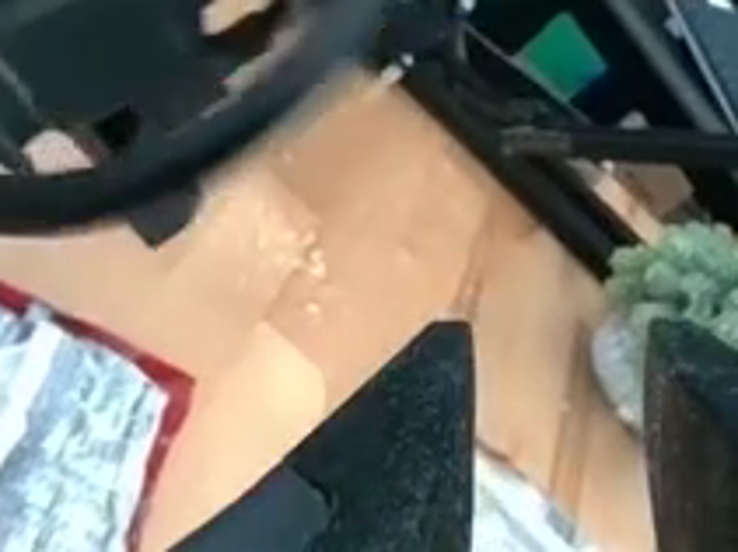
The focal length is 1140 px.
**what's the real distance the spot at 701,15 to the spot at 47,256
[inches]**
33.7 inches

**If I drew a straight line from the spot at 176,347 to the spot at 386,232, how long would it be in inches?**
8.0 inches

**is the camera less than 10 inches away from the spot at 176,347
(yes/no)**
no

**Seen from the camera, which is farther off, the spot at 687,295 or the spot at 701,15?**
the spot at 701,15

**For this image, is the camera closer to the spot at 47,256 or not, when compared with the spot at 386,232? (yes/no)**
yes

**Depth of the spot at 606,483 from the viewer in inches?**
27.1 inches

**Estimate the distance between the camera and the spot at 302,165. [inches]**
25.7 inches

